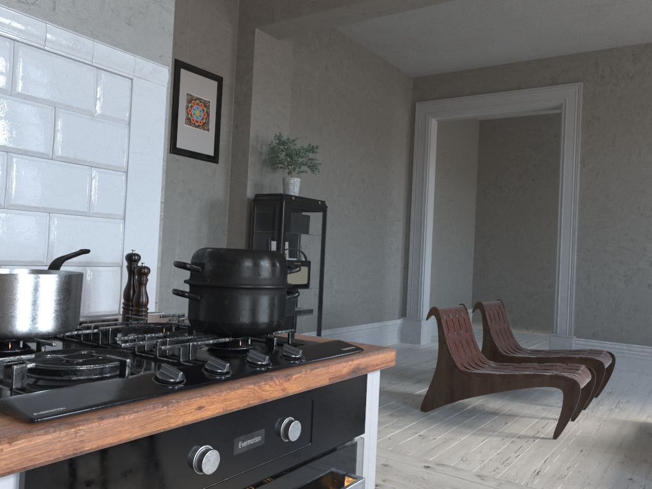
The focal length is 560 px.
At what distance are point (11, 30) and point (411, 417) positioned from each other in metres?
3.15

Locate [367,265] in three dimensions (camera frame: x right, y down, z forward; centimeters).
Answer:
(19, 24, 628)

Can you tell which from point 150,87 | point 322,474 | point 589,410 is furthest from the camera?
point 589,410

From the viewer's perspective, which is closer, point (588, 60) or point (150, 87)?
point (150, 87)

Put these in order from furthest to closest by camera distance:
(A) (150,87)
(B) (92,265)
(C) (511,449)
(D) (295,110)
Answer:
(D) (295,110) > (C) (511,449) > (A) (150,87) > (B) (92,265)

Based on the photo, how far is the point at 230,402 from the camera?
73 cm

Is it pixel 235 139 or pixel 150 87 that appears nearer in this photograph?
pixel 150 87

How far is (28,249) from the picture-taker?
123 cm

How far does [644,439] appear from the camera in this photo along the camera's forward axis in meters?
3.43

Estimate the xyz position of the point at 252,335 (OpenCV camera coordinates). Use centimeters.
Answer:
(-16, 15, 95)

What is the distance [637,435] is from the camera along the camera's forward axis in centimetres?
352

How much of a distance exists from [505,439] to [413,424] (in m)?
0.56

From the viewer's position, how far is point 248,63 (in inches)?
174

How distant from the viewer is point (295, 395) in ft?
2.86

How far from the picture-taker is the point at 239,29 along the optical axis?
14.7 feet

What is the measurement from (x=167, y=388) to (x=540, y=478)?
253 centimetres

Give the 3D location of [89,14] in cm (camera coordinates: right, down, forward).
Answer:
(-64, -56, 137)

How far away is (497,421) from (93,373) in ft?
11.1

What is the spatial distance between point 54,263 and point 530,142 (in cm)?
838

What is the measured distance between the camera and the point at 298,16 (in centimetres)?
417

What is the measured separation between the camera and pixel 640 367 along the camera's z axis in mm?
5533

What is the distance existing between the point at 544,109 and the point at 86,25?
18.8ft

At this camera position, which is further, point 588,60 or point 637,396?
point 588,60
